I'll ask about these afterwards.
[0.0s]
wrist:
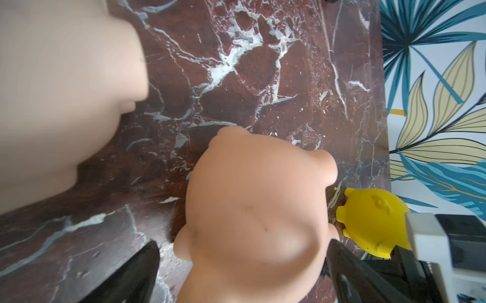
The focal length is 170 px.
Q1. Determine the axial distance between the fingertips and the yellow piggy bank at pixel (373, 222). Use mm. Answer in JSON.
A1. {"answer_mm": 136}

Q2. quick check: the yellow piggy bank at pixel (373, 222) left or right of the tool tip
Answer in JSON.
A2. {"answer": "right"}

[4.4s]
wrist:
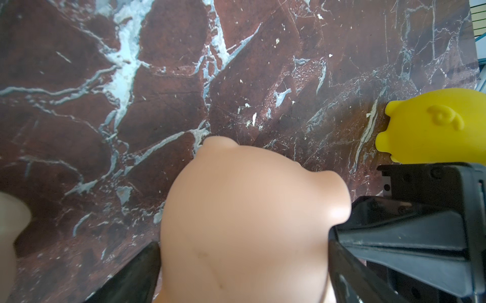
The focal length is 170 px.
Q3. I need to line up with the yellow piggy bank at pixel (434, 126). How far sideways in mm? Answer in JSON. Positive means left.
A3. {"left_mm": -214}

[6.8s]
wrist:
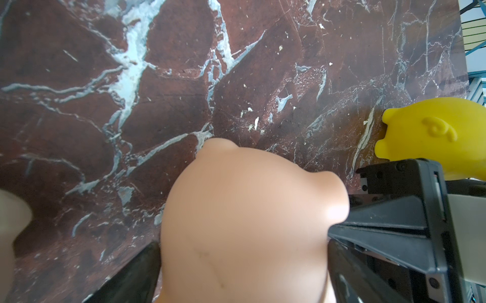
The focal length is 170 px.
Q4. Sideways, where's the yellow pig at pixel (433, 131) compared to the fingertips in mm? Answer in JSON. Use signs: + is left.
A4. {"left_mm": -216}

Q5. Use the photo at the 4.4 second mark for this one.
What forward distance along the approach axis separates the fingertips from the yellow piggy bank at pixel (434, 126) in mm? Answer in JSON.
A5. {"answer_mm": 119}

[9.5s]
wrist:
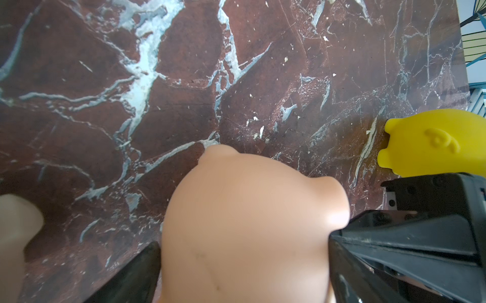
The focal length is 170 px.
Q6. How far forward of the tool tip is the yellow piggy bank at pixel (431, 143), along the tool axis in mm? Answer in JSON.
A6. {"answer_mm": 118}

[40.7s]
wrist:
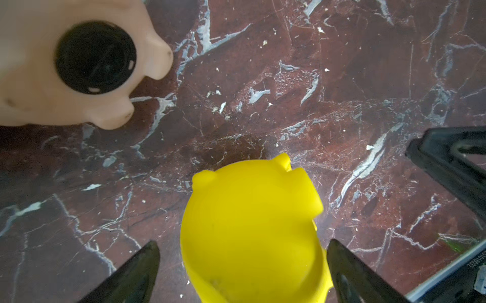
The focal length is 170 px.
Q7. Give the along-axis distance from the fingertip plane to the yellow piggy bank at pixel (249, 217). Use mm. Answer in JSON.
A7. {"answer_mm": 8}

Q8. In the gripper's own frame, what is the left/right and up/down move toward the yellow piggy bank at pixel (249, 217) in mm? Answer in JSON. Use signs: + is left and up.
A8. {"left_mm": -4, "up_mm": 13}

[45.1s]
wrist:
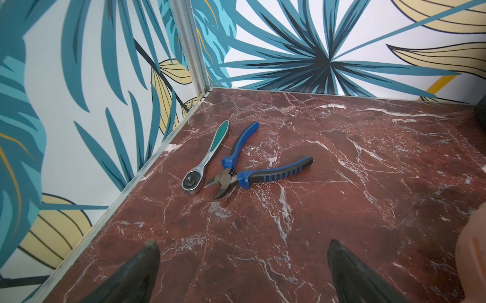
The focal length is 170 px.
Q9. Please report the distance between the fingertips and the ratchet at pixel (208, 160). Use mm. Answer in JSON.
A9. {"answer_mm": 186}

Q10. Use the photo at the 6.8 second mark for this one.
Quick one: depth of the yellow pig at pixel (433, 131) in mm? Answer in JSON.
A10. {"answer_mm": 192}

